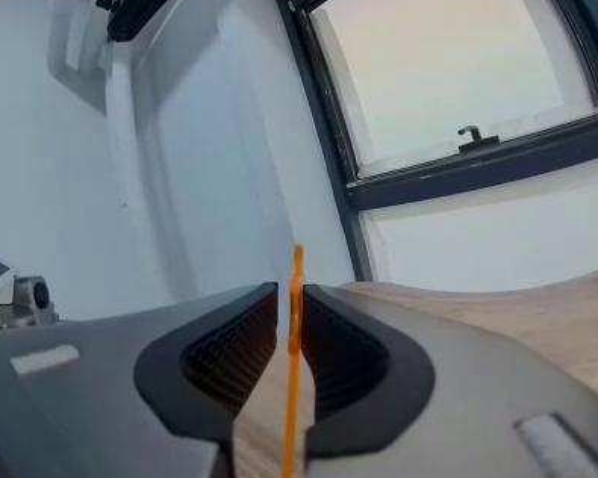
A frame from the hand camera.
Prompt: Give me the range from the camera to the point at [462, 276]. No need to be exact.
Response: Its depth is about 64 cm.

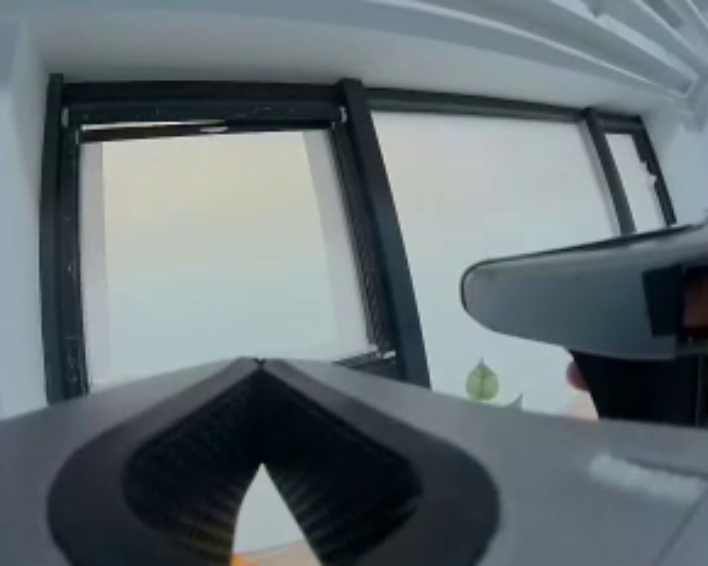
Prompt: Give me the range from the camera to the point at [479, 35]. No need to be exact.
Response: Its depth is about 101 cm.

